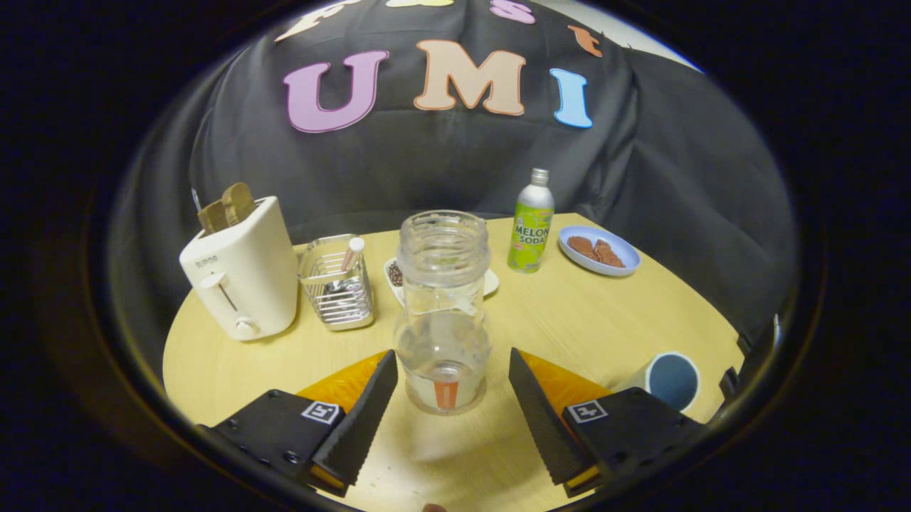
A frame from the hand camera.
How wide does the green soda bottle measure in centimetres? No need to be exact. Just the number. 6
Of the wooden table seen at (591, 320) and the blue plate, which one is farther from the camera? blue plate
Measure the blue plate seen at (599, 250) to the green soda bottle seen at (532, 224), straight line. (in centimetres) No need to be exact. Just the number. 21
